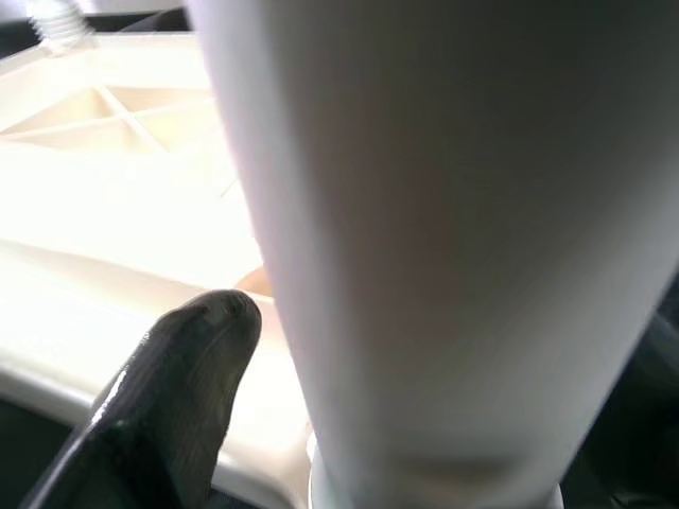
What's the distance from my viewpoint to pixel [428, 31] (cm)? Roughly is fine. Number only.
3
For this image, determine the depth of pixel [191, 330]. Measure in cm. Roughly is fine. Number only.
7
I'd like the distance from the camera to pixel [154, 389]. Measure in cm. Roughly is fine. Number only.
6
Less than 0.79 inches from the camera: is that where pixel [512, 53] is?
no
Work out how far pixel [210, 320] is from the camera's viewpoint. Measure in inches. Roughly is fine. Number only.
3
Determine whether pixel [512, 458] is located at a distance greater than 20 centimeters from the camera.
no
